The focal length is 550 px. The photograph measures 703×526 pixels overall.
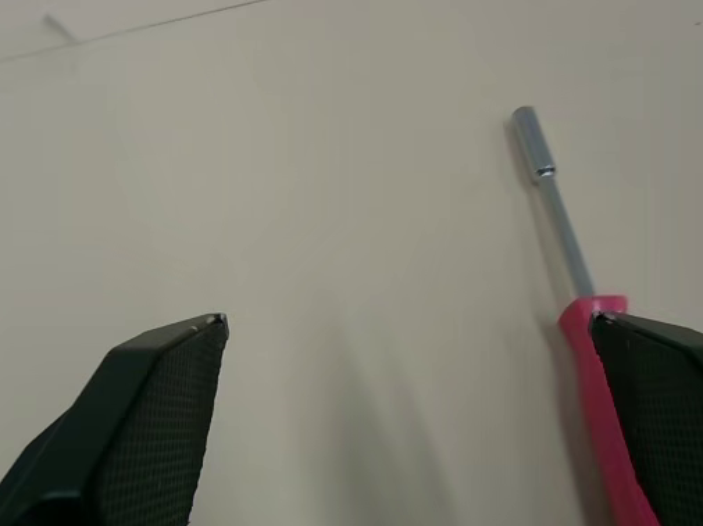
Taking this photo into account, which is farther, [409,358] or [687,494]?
[409,358]

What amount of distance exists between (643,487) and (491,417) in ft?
0.273

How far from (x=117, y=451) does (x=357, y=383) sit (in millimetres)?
117

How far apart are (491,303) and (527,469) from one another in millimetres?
55

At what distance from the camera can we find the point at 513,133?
0.219m

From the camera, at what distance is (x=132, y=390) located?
67mm

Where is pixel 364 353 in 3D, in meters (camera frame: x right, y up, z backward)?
(0.004, -0.030, -0.179)

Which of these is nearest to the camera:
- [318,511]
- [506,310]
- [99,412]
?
[99,412]

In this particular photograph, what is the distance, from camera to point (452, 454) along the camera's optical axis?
15.9 centimetres

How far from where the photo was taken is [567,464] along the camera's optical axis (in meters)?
0.154

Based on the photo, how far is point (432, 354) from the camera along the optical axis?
176mm

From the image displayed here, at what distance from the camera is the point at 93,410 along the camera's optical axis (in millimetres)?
64

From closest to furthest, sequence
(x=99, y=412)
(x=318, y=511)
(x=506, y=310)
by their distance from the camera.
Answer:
(x=99, y=412), (x=318, y=511), (x=506, y=310)

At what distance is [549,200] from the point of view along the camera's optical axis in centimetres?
20.2

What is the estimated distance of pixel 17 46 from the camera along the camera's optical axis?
0.929 feet

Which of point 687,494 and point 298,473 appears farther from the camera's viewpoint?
point 298,473

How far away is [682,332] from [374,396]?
105mm

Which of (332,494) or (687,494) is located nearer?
(687,494)

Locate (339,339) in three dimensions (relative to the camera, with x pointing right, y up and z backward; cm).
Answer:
(-0.4, -2.6, -18.2)

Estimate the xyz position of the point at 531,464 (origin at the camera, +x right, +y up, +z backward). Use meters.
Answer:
(0.052, -0.059, -0.155)

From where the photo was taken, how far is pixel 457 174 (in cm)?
21.2

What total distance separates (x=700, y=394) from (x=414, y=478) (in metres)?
0.104

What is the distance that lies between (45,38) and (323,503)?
268mm
